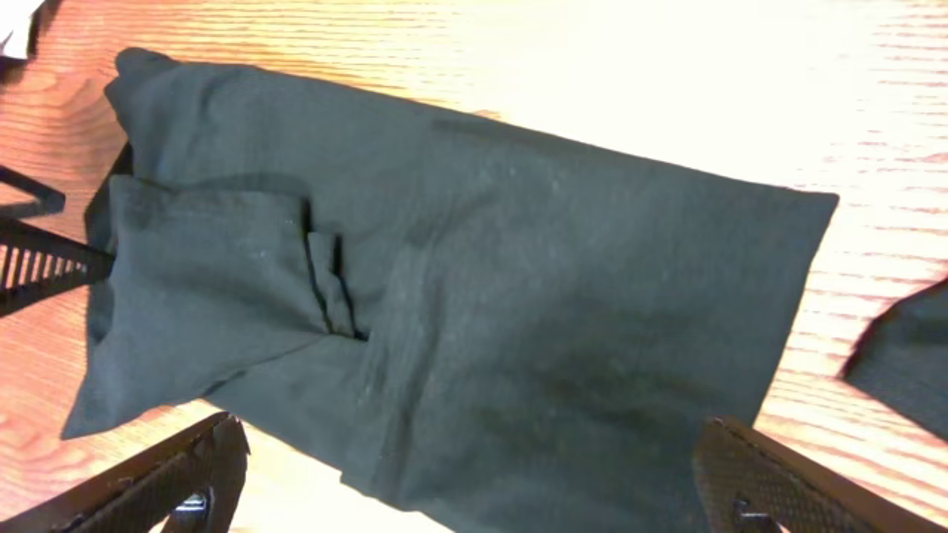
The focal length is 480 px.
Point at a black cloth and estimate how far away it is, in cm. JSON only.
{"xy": [551, 287], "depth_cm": 25.0}
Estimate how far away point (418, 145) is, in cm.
27.2
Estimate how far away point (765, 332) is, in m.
0.217
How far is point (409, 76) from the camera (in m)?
0.277
